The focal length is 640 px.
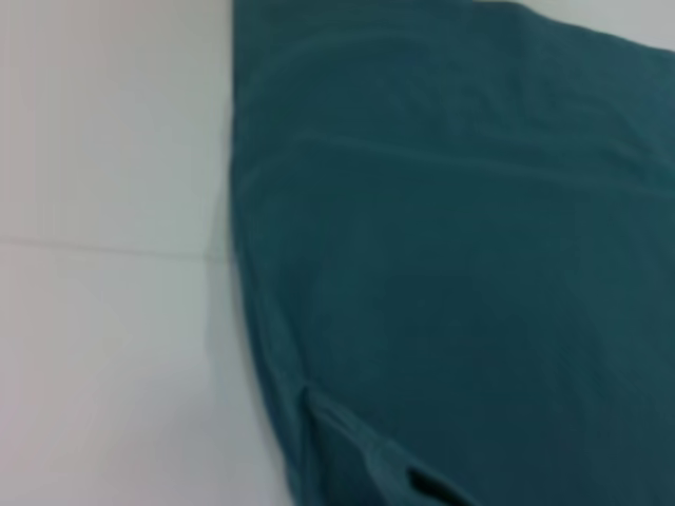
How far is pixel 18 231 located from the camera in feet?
0.93

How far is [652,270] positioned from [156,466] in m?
0.29

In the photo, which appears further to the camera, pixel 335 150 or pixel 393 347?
pixel 335 150

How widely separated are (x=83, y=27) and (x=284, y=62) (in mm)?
124

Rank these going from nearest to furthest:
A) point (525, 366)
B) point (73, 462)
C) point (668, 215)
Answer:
point (73, 462), point (525, 366), point (668, 215)

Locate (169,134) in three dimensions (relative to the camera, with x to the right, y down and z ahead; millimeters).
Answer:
(-88, -66, 351)

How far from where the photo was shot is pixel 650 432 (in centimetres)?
29.0

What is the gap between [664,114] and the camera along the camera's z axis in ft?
1.70

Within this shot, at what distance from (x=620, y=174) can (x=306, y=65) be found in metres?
0.22

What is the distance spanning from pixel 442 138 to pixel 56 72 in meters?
0.23

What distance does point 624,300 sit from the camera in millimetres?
347

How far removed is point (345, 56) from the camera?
0.45 m

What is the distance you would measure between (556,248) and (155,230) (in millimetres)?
218

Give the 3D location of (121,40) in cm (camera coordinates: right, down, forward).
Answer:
(-12.9, -13.3, 40.1)

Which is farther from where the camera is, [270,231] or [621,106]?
[621,106]

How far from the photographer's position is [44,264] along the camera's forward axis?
27.5cm

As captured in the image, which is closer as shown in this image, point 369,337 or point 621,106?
point 369,337

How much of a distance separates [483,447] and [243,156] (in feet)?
0.64

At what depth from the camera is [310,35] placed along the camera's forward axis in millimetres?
459

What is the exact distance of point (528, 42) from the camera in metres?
0.54

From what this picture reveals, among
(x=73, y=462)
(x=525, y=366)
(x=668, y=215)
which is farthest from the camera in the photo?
(x=668, y=215)

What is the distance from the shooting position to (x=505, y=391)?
0.936 feet

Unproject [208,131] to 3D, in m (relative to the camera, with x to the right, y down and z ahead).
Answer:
(-0.068, -0.070, 0.361)
